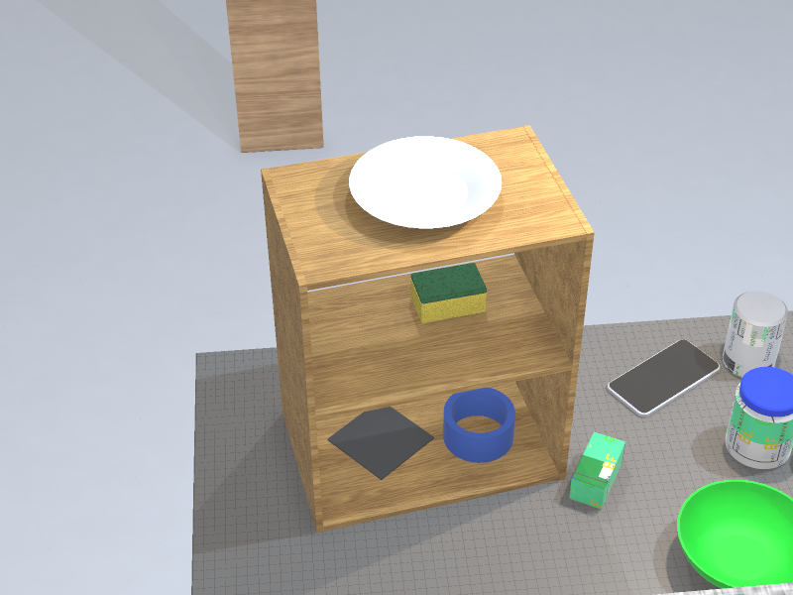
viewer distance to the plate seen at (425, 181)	1.59 m
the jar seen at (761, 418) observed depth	1.75 m
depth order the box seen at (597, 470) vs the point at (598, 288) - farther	the point at (598, 288)
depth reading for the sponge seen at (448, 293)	1.70 m
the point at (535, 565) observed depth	1.70 m
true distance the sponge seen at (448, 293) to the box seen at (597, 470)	0.31 m
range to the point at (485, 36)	4.34 m
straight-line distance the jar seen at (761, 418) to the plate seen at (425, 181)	0.55 m
